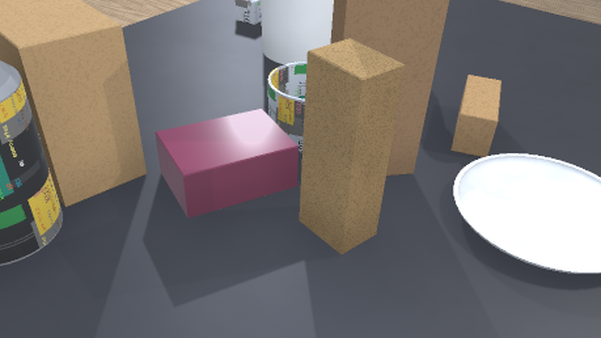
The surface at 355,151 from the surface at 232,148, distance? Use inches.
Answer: 4.4 inches
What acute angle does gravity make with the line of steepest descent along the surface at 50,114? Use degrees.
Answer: 0 degrees
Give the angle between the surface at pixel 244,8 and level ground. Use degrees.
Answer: 89 degrees
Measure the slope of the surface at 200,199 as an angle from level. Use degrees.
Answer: 90 degrees
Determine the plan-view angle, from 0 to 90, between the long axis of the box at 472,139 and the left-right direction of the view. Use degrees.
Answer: 72 degrees
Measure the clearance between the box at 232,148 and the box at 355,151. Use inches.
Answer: 1.3 inches
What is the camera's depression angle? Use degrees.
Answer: 35 degrees
